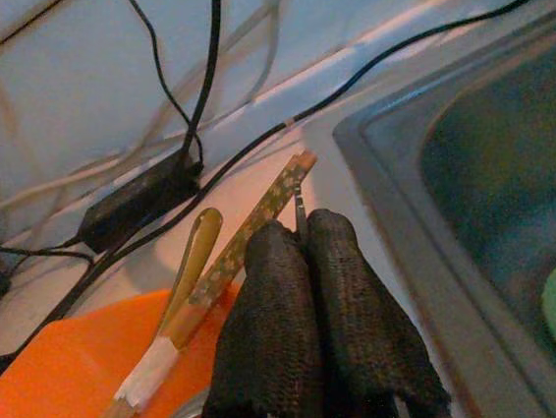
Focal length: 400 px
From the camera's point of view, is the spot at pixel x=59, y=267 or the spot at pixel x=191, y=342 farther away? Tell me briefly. The spot at pixel x=59, y=267 sits farther back.
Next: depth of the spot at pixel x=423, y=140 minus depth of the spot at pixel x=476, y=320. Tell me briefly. Around 11.8 cm deeper.
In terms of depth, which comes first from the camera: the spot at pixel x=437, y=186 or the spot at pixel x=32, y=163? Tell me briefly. Pretty sure it's the spot at pixel x=437, y=186.
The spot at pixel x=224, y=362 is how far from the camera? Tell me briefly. Roughly 6.1 cm from the viewpoint.
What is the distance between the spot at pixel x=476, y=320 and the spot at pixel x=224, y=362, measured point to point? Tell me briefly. It's about 13.9 cm.
